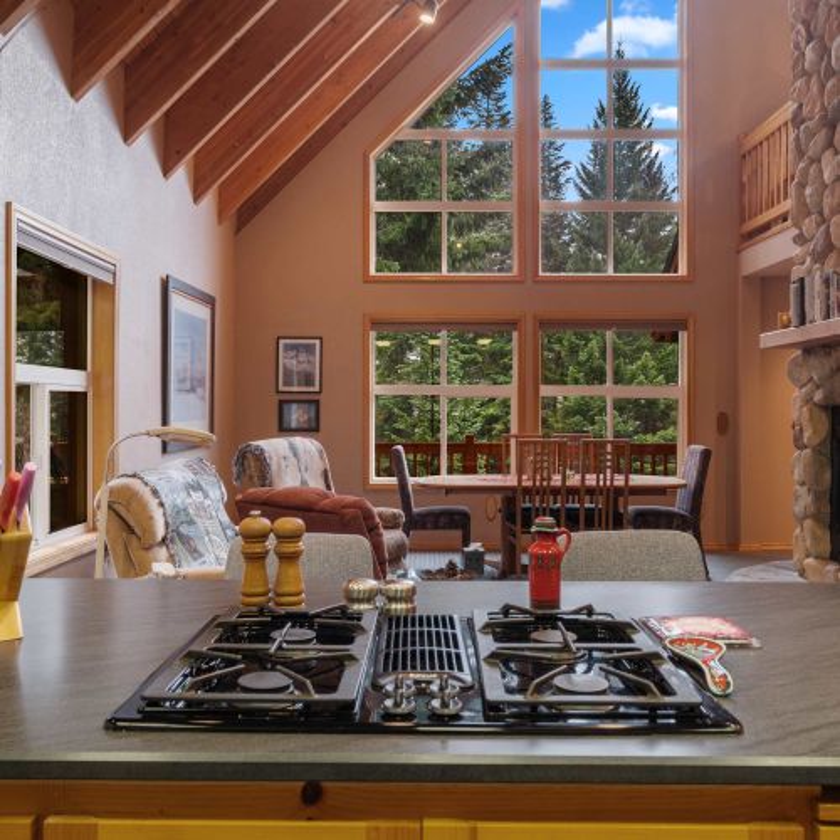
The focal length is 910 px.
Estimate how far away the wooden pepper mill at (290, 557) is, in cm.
163.7
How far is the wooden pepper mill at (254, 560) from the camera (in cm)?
163.9
